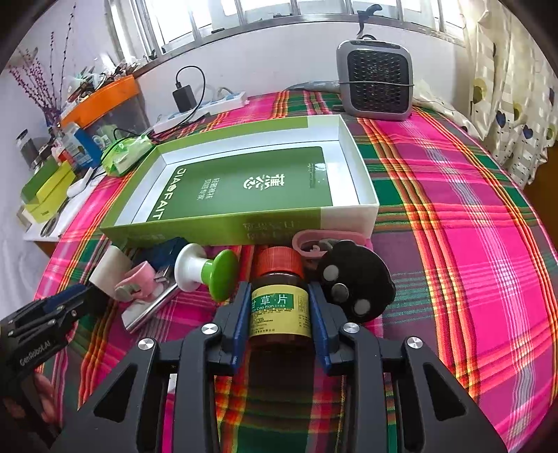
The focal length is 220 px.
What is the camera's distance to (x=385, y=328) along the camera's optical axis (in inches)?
4.13

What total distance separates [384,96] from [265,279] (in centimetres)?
30.9

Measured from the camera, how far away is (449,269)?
0.115 metres

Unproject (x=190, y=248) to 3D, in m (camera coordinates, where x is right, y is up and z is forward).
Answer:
(-0.056, -0.010, 0.132)

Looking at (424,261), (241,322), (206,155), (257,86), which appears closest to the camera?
(241,322)

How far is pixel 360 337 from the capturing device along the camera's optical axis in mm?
70

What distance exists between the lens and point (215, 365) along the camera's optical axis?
0.064 metres

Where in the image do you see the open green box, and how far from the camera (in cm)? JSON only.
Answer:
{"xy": [216, 231], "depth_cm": 14.9}

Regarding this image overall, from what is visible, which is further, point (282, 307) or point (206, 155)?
point (206, 155)

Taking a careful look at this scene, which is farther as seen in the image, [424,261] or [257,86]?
[257,86]

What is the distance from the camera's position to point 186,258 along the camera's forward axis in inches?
5.08

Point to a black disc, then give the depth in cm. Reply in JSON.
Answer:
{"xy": [355, 282], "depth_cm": 10.7}

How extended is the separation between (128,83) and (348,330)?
30.10 inches

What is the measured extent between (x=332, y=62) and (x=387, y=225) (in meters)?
0.506

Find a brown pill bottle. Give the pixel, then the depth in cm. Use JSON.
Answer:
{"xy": [280, 306], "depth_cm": 9.5}

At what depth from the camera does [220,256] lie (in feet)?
0.394

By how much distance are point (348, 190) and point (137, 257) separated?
196 millimetres

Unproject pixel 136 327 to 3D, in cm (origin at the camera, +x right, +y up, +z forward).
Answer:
(-10.6, -7.0, 12.4)

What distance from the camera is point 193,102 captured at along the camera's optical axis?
44.7 cm

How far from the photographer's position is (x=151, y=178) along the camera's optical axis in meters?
0.236
